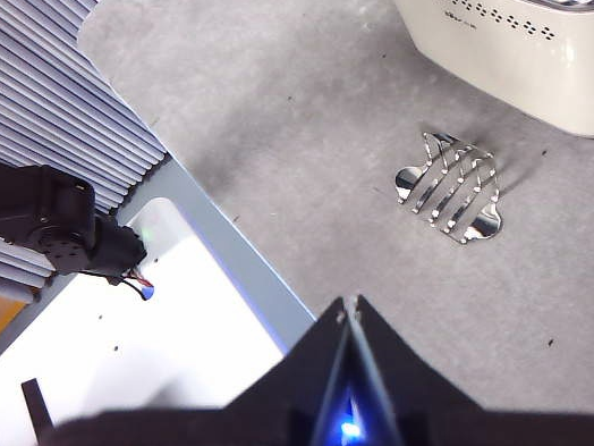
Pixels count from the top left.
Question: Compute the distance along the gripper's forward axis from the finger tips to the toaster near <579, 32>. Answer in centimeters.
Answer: 22.6 cm

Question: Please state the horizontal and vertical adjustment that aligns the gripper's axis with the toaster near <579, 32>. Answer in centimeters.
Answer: 13.9 cm right, 6.1 cm up

